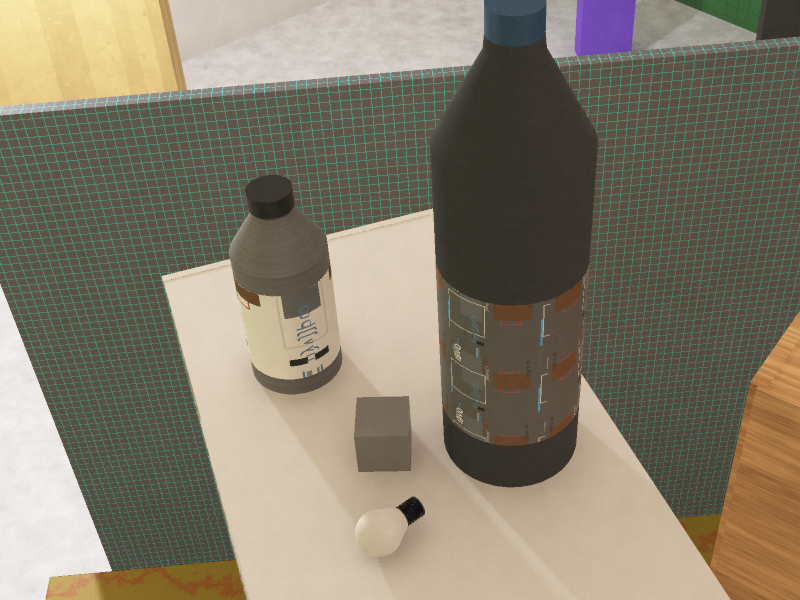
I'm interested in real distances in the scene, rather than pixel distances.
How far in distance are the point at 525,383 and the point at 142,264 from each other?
0.854m

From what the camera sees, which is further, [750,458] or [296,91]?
[296,91]

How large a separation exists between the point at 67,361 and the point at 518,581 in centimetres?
99.1

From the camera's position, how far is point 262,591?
655mm

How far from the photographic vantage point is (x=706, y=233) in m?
1.424

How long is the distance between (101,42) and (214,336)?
1.814m

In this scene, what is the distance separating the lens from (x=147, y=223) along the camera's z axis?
135.0 cm

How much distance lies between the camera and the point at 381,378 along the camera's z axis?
2.566 feet

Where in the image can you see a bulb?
[386, 527]

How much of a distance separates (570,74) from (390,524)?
2.439 feet

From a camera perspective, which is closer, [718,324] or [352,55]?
[718,324]

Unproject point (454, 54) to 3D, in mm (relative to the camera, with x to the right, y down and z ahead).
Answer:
(197, -887, 3999)

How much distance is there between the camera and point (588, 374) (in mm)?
1580

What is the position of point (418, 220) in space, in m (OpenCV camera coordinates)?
(0.015, -0.066, 0.918)

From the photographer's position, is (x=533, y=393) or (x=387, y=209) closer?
(x=533, y=393)

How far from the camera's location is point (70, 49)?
2.461 m

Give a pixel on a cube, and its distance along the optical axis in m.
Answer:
[383, 434], 0.697 m

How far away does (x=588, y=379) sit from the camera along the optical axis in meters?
1.587

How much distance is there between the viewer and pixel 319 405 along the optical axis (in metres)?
0.766
